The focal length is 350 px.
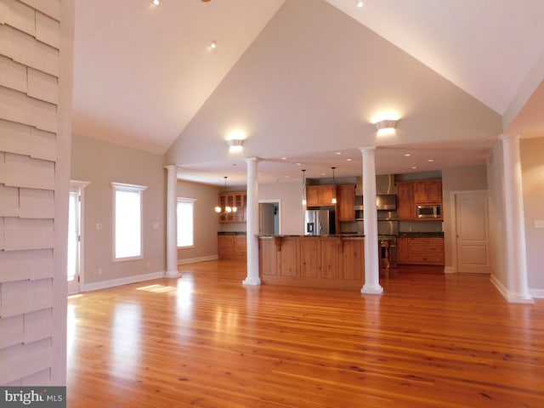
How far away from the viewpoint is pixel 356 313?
15.8 ft

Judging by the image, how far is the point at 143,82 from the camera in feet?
21.0

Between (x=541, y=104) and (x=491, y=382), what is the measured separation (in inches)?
131

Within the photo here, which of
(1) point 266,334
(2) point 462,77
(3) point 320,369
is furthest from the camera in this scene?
(2) point 462,77

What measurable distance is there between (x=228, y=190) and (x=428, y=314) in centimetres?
927

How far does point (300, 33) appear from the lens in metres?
6.35

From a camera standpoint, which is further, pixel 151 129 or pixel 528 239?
pixel 151 129

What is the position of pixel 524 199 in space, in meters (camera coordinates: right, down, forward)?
(4.27, -0.08, 5.88)

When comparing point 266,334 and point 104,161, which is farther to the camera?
point 104,161

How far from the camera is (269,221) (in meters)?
13.6

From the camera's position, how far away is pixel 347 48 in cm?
615

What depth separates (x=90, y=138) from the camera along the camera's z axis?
689cm

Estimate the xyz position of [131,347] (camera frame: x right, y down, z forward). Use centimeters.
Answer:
(-145, 147, 358)

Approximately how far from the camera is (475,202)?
27.9ft

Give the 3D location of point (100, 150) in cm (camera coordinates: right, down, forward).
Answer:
(-350, -110, 711)

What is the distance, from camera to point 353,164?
8.41 m

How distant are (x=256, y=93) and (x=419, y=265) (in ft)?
20.6

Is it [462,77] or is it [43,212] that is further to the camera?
[462,77]

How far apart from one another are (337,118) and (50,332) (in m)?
6.06

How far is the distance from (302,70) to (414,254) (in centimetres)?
583

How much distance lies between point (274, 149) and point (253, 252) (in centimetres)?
220

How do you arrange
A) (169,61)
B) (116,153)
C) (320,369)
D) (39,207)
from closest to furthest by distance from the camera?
(39,207) → (320,369) → (169,61) → (116,153)

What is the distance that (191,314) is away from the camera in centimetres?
490
